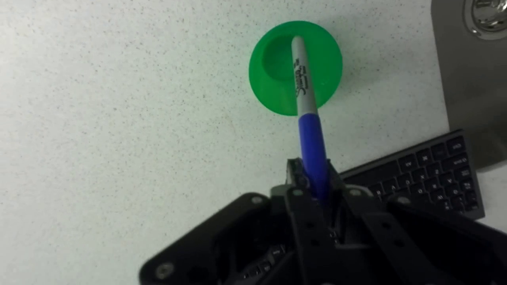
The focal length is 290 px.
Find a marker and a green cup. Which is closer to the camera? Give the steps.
Marker: at (309, 121), depth ≈ 16.8 cm
Green cup: at (270, 68), depth ≈ 26.5 cm
Comparison: 16.8 < 26.5
Closer to the camera: marker
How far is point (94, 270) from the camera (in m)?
0.426
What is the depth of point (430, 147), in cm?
35.5
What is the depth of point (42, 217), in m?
0.383
